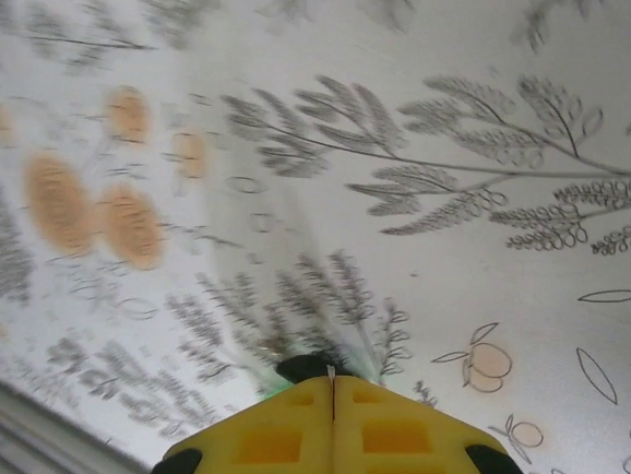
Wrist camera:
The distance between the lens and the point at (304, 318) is 4.8 in.
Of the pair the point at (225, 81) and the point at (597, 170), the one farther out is the point at (225, 81).
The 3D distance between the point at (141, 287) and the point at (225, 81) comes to 3.3 in.
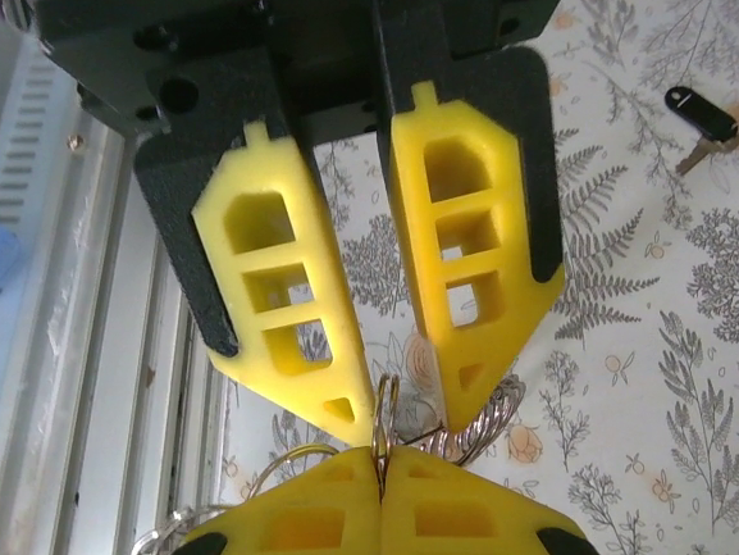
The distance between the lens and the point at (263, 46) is 3.3 in.
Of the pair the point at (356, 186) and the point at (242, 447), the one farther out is the point at (356, 186).
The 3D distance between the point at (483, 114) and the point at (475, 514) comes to 2.4 in.
